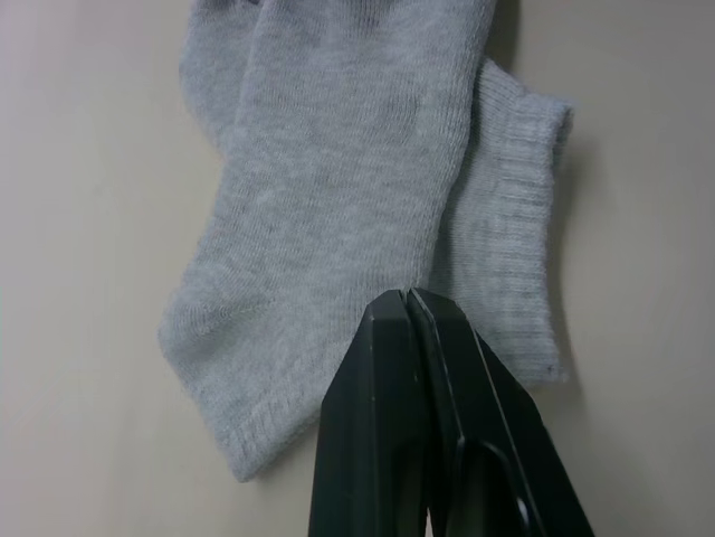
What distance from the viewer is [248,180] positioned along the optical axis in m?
0.13

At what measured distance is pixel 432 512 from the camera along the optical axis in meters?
0.06

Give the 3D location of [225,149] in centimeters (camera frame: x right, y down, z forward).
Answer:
(-4.4, -3.9, 14.8)

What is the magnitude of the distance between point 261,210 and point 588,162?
0.09 metres

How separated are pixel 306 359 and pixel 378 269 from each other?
2.9 cm

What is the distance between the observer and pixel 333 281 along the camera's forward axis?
113 mm

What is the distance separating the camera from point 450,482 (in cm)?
5.8

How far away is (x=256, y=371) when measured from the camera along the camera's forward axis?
11.8 cm

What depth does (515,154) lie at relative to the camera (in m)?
0.10

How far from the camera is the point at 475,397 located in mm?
61

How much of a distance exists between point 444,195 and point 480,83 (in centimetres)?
3.2

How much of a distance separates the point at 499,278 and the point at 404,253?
2.3 centimetres

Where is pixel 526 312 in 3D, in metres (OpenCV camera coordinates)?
(0.038, 0.010, 0.097)

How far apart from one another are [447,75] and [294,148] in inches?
1.90

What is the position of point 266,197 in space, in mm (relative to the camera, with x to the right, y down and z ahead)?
(-26, -20, 131)

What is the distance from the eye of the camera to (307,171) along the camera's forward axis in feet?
0.42

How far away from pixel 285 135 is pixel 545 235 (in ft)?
0.26

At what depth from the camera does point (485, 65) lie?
112 mm
